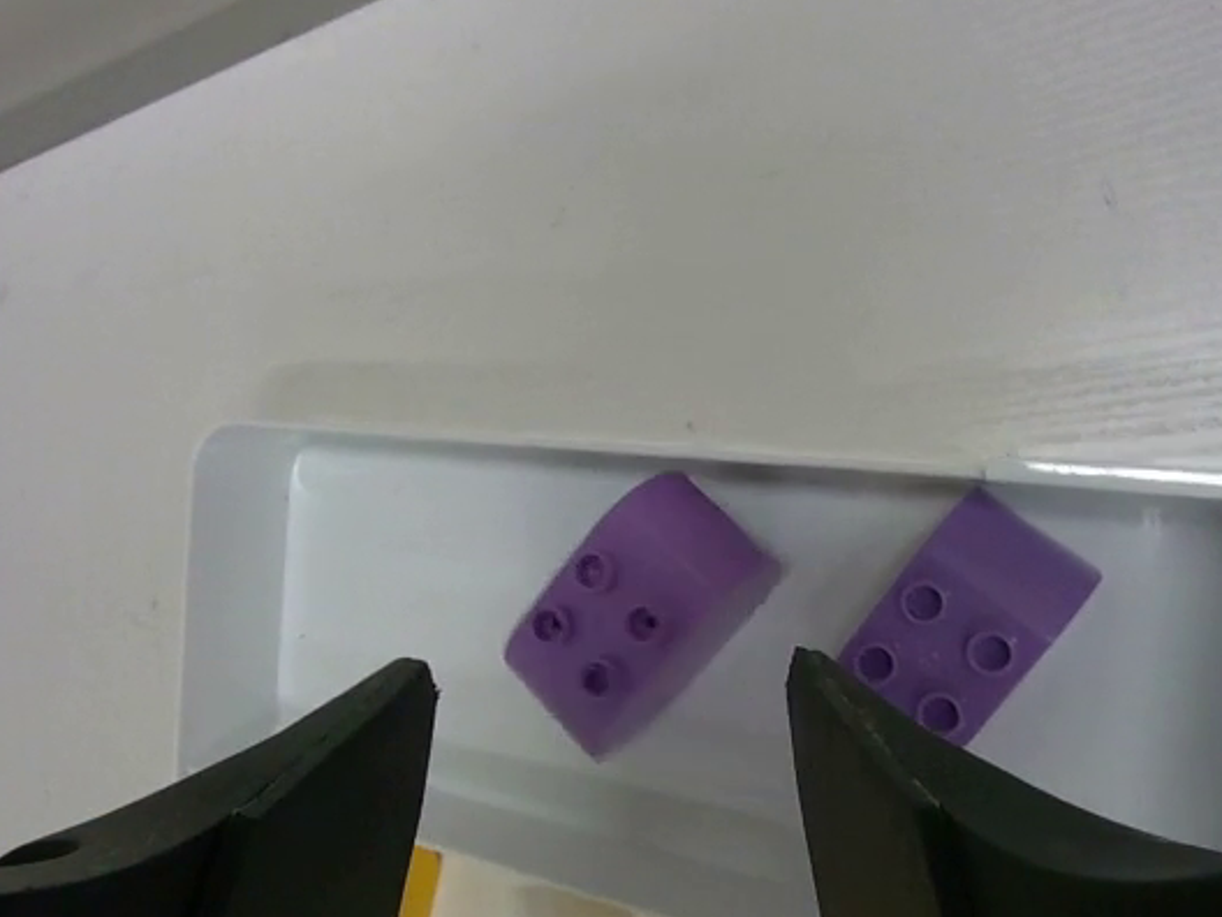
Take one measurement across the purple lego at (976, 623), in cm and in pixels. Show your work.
Actual size ~ 3.1 cm
Edge pixels: (905, 566), (1030, 666)
Size in the image = sqrt((1030 - 905)**2 + (666 - 566)**2) = 160 px
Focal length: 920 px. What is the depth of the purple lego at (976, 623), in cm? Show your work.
Distance from the camera = focal length * actual size / size in the image = 920 * 3.1 / 160 = 17.8 cm
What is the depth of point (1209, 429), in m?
0.185
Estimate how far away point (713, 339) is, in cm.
22.8
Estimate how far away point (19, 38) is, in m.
0.303
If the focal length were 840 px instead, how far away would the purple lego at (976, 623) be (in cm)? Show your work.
Distance from the camera = focal length * actual size / size in the image = 840 * 3.1 / 160 = 16.3 cm
